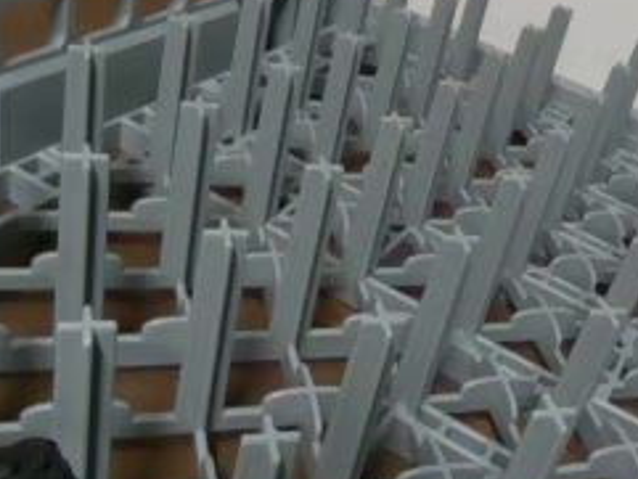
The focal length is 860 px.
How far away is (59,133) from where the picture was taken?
0.41 metres

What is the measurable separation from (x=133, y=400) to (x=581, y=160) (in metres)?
0.29

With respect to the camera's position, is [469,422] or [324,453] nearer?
[324,453]

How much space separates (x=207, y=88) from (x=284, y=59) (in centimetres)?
7.2

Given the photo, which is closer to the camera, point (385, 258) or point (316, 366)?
point (316, 366)

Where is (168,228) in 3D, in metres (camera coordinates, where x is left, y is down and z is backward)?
(0.057, -0.005, -0.347)

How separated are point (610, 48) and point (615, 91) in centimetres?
10.2

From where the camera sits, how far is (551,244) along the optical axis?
0.42m

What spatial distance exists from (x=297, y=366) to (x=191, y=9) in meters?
0.22

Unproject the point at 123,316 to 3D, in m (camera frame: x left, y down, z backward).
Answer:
(0.072, 0.028, -0.340)

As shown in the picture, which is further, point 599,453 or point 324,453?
point 599,453

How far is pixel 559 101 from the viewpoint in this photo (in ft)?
1.82

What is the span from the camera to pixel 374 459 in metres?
0.30

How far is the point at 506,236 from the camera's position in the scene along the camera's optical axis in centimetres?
32.8

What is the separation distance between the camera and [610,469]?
305mm

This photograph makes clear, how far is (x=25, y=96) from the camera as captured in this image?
38.5 cm

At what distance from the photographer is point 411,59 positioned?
533 millimetres
